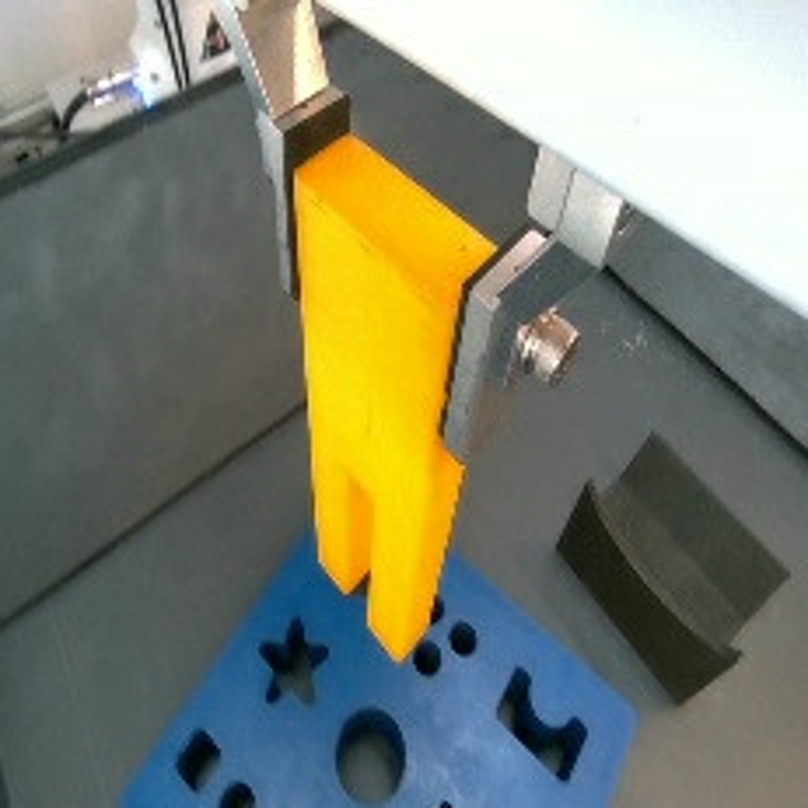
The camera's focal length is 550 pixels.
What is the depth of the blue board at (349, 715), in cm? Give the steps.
Actual size ≈ 28.3 cm
Edge pixels: (180, 715), (631, 715)
Size in the image = 631 - 180 = 451 px
Distance = focal length · actual size / size in the image = 550 · 28.3 / 451 = 34.5 cm
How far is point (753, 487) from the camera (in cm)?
46.5
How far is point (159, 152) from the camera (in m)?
0.429
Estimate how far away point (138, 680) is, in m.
0.403
